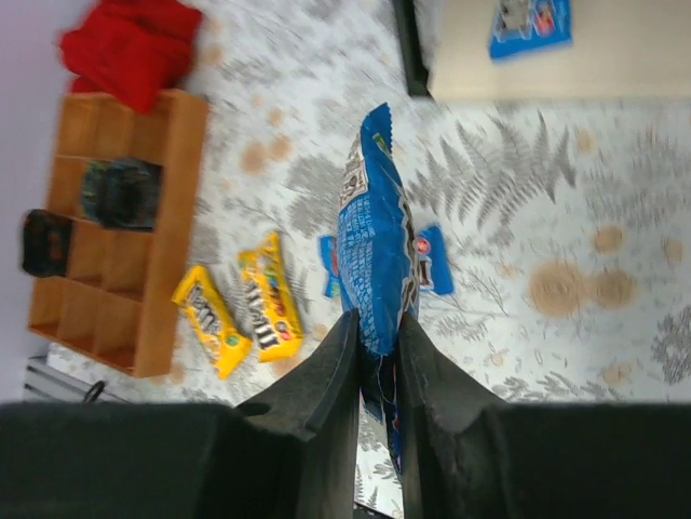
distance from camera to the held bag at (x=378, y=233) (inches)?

5.8 inches.

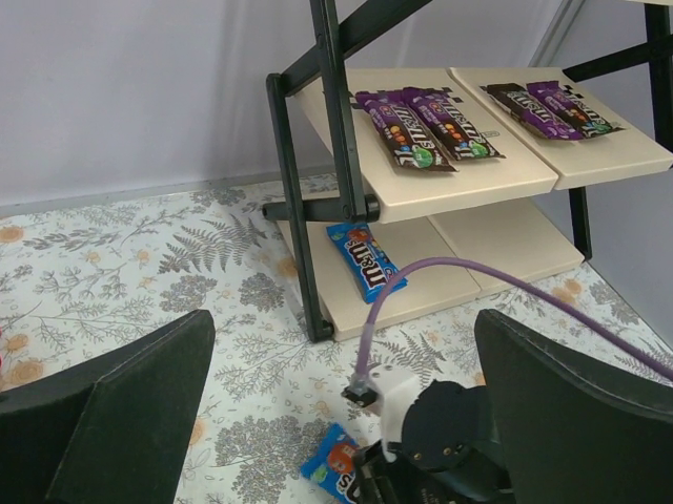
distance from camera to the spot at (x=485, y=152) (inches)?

18.6 inches.

